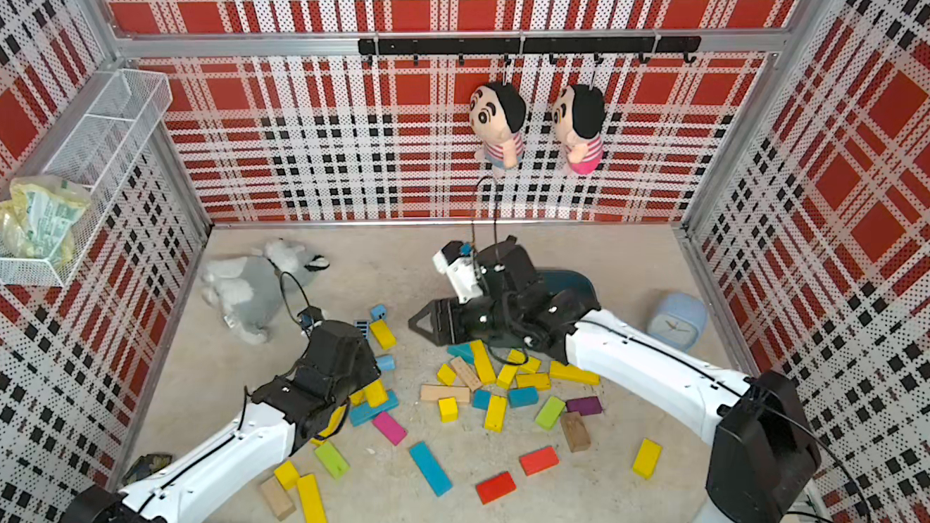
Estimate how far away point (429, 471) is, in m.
0.873
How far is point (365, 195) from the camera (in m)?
1.238
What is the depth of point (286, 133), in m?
1.087
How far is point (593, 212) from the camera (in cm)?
127.1
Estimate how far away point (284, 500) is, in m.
0.816
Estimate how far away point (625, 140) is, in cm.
111.7
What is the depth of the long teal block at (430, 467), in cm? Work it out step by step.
True span ≈ 10.0 cm
Endpoints: (414, 442), (447, 492)
Span in the image = √((447 - 414)² + (492 - 442)²) = 60 px
Focal length ≈ 520 px
Distance = focal length · true span / span in the image = 520 · 10.0 / 60 = 86.7 cm
